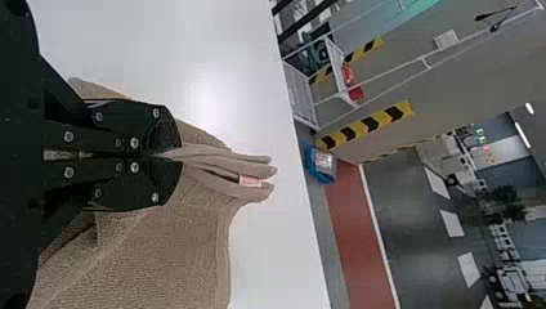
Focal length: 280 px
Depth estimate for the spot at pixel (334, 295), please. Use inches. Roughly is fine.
80
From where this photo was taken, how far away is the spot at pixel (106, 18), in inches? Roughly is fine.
13
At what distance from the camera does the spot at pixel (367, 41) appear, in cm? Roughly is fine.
229
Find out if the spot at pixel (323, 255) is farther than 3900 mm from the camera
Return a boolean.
false
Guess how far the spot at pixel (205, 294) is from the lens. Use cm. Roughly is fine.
29
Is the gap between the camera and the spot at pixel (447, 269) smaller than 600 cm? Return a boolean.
true
